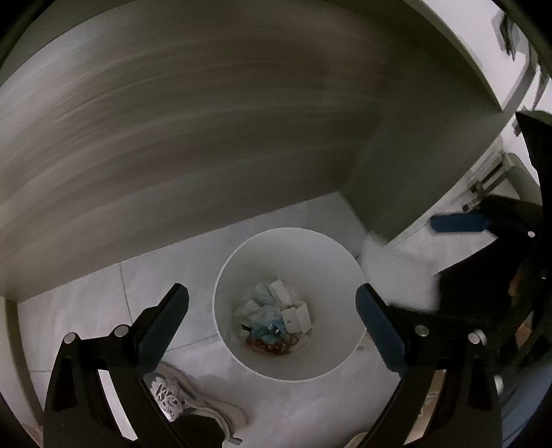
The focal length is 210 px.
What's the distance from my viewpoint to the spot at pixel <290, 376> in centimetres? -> 25.0
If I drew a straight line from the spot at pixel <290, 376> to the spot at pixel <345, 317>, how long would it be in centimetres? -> 15.7
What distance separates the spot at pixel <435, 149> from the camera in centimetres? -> 36.6
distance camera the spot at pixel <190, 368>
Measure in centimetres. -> 41.9
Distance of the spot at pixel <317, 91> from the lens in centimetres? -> 33.1
